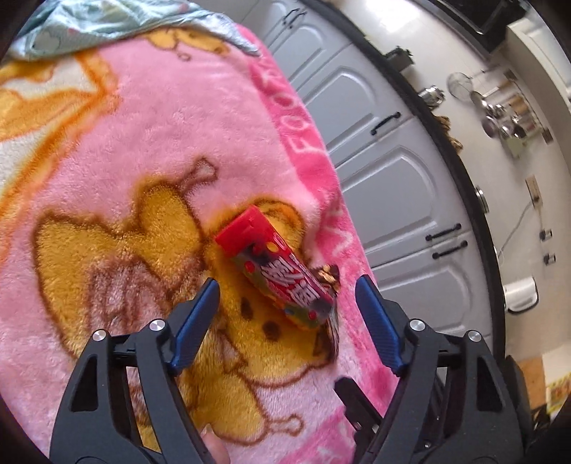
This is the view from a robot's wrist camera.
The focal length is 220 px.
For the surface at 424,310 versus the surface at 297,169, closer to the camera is the surface at 297,169.
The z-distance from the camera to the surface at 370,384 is 7.1 in.
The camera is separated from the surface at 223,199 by 6.2 in.
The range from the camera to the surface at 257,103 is 9.1 in.
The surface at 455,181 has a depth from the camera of 19.6 in.
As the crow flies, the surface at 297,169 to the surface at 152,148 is 5.6 in.
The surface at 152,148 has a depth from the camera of 5.1 in.
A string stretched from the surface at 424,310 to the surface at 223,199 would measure 30.8 in.
